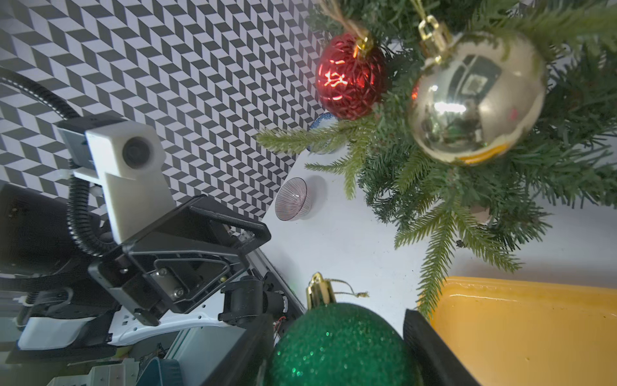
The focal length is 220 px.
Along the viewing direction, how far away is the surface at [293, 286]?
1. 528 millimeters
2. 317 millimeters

1

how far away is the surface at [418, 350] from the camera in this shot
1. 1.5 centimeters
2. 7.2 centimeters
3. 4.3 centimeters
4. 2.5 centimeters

2

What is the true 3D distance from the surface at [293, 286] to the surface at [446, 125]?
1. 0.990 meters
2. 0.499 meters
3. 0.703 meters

2

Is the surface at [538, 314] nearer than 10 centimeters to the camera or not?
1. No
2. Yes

1

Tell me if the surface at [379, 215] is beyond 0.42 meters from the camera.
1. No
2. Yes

1

